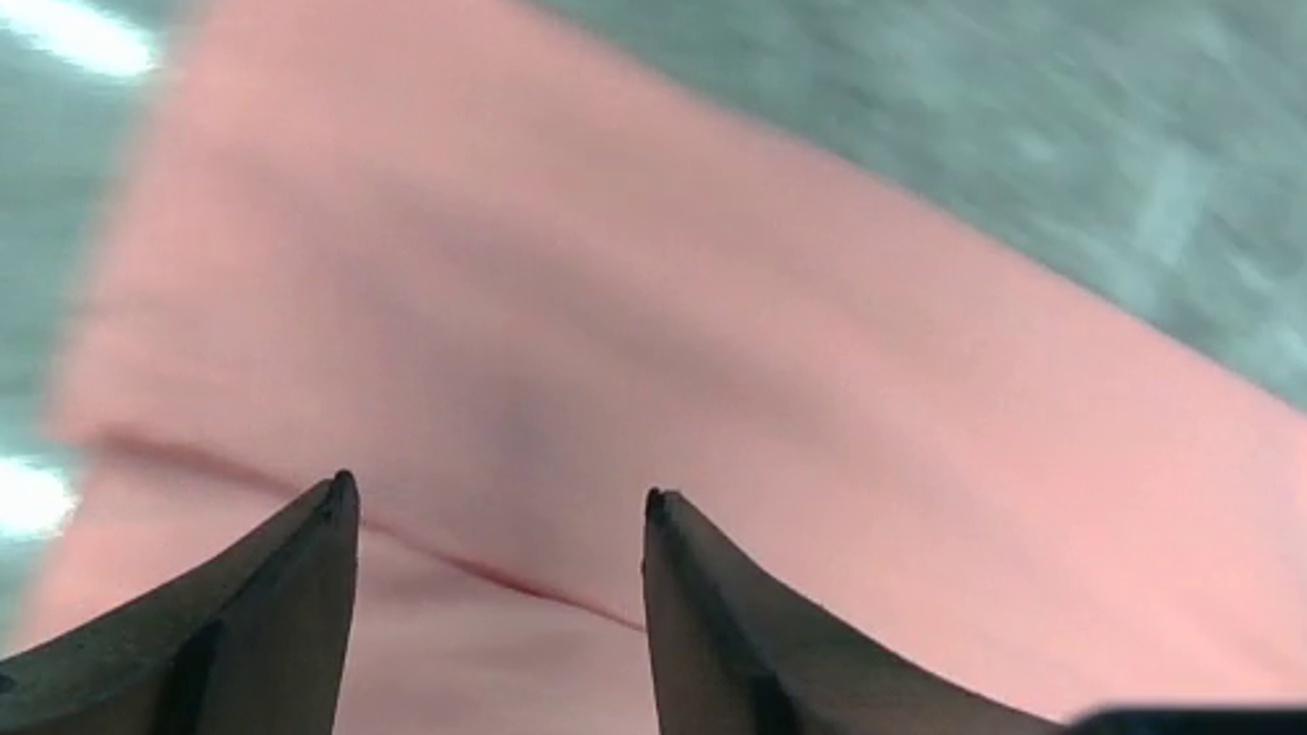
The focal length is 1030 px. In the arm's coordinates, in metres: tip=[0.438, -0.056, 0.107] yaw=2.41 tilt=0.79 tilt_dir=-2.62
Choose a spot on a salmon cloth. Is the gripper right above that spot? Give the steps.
Salmon cloth: pixel (435, 249)
Going straight down, the gripper lands at: (398, 405)
Error right in the image ≈ 0.008 m
Error up in the image ≈ 0.036 m
Image right, in the arm's axes = (cos(yaw), sin(yaw)) = (cos(2.41), sin(2.41)) = (-0.744, 0.668)
Image up, in the arm's axes = (-sin(yaw), cos(yaw)) = (-0.668, -0.744)
Move = error right × image right + error up × image up = 0.008 × (-0.744, 0.668) + 0.036 × (-0.668, -0.744) = (-0.030, -0.021) m
Goal = tip + move = (0.438, -0.056) + (-0.030, -0.021) = (0.408, -0.077) m
Distance to move = √((-0.030)² + (-0.021)²) = 0.037 m
Lined up (within 0.02 m)? 0.037 ≥ 0.02, so no
